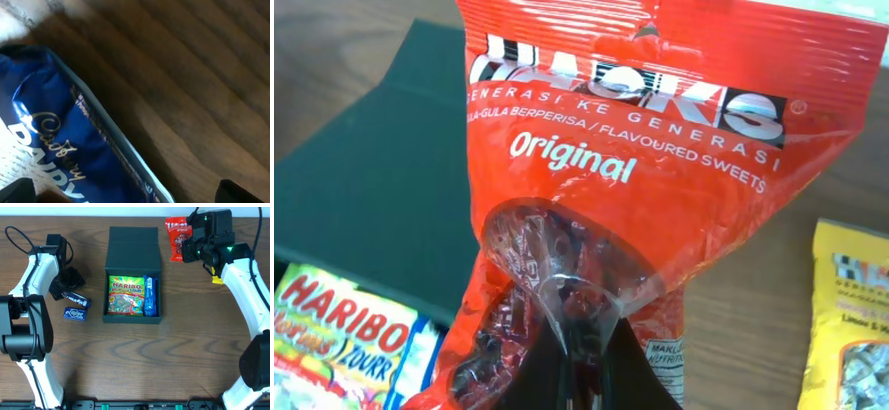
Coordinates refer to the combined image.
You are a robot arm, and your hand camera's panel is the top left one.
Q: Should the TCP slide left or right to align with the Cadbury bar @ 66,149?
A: Left.
